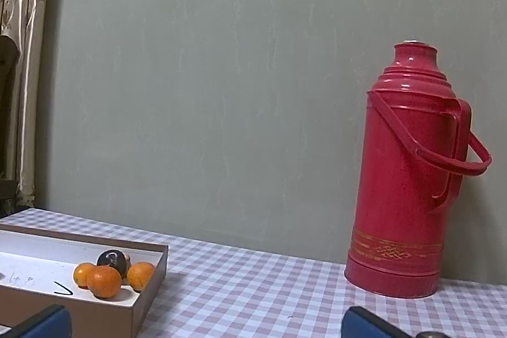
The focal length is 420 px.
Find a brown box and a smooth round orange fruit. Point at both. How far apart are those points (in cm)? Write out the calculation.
Brown box: pixel (32, 259), depth ≈ 58.5 cm
Smooth round orange fruit: pixel (104, 281), depth ≈ 47.7 cm
Gap across the image ≈ 14.2 cm
Depth gap = 58.5 − 47.7 = 10.8 cm
Straight-line distance = √(gap across the image² + depth gap²) = √(14.2² + 10.8²) = 17.8 cm
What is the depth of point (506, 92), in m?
0.578
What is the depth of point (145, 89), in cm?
83.1
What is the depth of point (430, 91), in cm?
50.3
